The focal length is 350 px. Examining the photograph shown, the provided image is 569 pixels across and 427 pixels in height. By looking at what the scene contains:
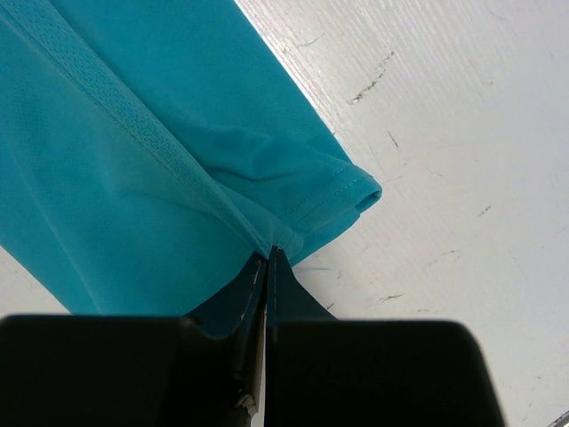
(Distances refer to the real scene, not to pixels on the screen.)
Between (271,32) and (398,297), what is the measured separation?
17.4 cm

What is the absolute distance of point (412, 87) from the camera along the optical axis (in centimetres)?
19.7

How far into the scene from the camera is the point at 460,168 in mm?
210

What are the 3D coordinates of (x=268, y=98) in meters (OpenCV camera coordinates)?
(-0.009, -0.064, 0.186)

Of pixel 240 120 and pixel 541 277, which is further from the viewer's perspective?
pixel 541 277

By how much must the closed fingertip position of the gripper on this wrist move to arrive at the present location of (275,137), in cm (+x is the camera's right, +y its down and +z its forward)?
(0.1, -6.1, 3.9)

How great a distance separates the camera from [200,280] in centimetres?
20.0

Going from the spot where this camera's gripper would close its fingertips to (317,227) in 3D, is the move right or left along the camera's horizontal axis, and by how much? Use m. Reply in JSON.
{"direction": "right", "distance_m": 0.025}

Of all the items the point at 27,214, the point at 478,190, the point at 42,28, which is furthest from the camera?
the point at 478,190

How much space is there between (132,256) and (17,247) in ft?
0.20

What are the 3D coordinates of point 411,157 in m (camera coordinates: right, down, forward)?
(0.075, -0.036, 0.205)

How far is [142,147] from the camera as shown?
0.583ft

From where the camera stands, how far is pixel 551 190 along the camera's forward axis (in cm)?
21.9

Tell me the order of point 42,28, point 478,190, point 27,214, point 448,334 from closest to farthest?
point 448,334 < point 42,28 < point 27,214 < point 478,190

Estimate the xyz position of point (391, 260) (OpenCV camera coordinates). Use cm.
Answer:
(6.7, 2.6, 21.7)

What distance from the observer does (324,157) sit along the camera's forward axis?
187mm

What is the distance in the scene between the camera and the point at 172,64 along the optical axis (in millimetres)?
179

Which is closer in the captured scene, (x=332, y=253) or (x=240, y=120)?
(x=240, y=120)

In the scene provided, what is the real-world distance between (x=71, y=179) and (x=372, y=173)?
0.17m

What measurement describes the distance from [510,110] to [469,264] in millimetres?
97

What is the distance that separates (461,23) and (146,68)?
0.17 meters

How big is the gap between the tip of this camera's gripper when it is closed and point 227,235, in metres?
0.05

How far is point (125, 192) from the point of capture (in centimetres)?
18.4

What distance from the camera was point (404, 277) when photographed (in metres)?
0.22

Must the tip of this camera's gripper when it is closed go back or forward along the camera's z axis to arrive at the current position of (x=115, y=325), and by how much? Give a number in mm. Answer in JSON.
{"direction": "back", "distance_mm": 116}

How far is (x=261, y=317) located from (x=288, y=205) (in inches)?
4.62

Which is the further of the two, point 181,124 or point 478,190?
point 478,190
